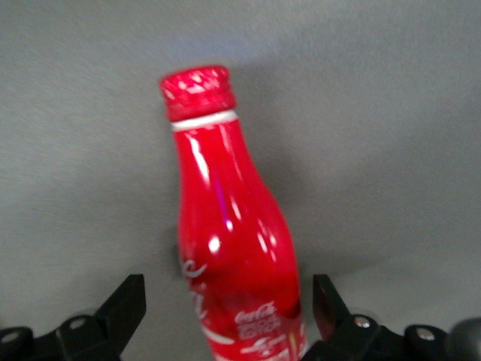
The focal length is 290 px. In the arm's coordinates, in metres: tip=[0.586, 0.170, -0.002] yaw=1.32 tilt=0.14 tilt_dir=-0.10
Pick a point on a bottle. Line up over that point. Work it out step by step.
Bottle: pixel (237, 257)
Going straight down, the gripper lands at: (225, 280)
Error right in the picture ≈ 0.008 m
Error up in the picture ≈ 0.027 m
Picture right, in the arm's axes = (cos(yaw), sin(yaw)) = (cos(1.32), sin(1.32)) = (0.248, 0.969)
Picture up, in the arm's axes = (-sin(yaw), cos(yaw)) = (-0.969, 0.248)
Move = error right × picture right + error up × picture up = 0.008 × (0.248, 0.969) + 0.027 × (-0.969, 0.248) = (-0.024, 0.014) m
Goal = tip + move = (0.586, 0.170) + (-0.024, 0.014) = (0.562, 0.184) m
Distance to move = √((-0.024)² + 0.014²) = 0.028 m
Lined up before the move (within 0.02 m)? 0.028 ≥ 0.02, so no
